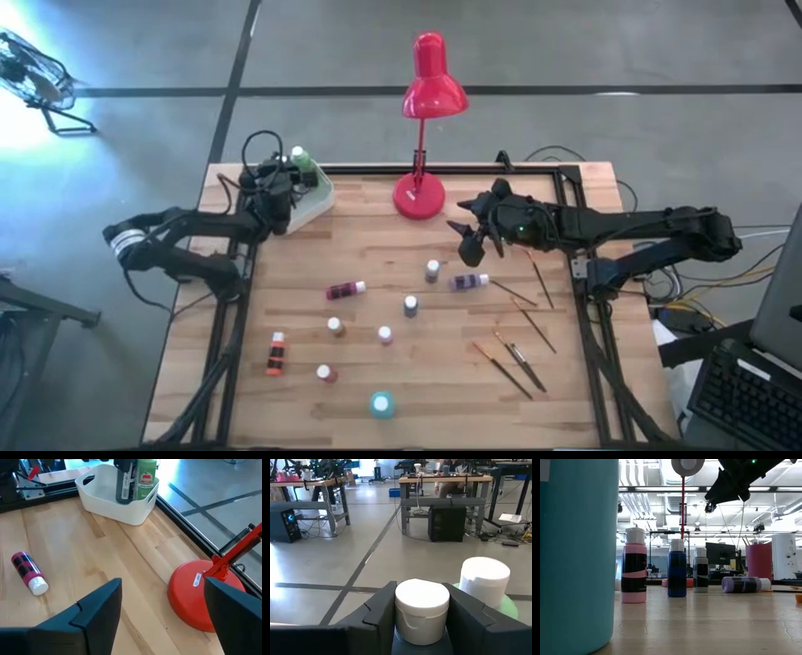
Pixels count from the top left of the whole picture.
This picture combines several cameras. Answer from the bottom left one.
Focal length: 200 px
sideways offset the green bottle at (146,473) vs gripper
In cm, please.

Left: 1.7 centimetres

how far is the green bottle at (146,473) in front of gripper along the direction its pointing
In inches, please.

Roughly 16.8 inches

